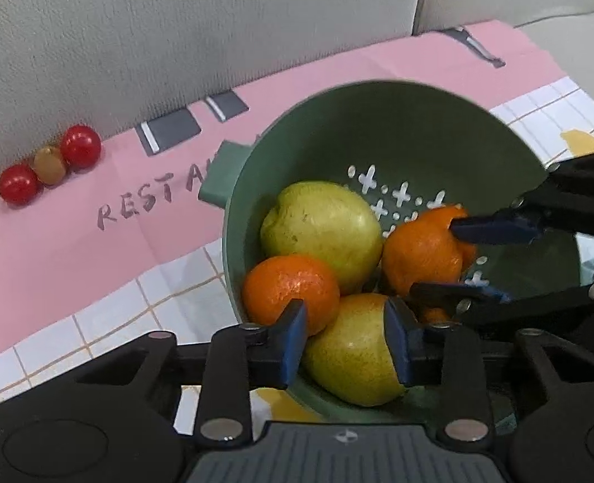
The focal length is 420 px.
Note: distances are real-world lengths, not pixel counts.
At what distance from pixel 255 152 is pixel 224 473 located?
15.1 centimetres

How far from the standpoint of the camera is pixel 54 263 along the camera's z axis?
22.5 centimetres

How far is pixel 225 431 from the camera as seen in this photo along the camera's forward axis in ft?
0.212

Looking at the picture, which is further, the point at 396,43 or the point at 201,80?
the point at 396,43

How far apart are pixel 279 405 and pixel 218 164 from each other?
0.404 feet

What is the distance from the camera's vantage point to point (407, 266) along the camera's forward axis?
203mm

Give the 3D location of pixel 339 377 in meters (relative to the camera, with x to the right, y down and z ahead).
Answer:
(0.018, 0.061, 0.181)

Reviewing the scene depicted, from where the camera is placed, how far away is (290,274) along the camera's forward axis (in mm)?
175

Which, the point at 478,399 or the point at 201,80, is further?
the point at 201,80

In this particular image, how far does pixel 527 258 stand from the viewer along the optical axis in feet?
0.703

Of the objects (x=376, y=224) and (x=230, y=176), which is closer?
(x=230, y=176)

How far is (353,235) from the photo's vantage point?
0.669 feet

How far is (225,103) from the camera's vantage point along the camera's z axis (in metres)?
0.293

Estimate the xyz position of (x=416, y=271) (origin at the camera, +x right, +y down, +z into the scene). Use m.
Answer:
(0.059, 0.016, 0.201)

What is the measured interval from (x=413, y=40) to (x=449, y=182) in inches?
7.28

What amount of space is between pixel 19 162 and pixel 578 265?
362 millimetres

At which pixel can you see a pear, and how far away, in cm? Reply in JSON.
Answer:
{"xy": [352, 353], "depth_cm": 18.0}

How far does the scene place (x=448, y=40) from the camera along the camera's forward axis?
0.357m
